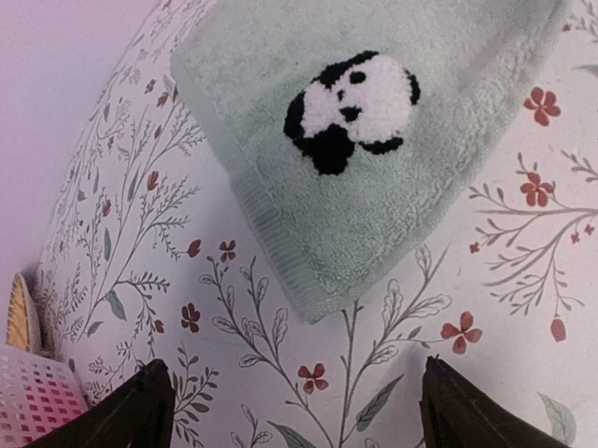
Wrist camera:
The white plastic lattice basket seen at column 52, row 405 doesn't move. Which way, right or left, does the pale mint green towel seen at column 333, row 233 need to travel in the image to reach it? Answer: Left
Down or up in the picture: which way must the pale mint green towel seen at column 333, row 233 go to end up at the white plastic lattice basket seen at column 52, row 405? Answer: Down
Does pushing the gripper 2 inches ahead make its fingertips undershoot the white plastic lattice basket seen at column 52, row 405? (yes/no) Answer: No
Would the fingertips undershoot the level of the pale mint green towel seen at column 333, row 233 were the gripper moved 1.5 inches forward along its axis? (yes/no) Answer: Yes
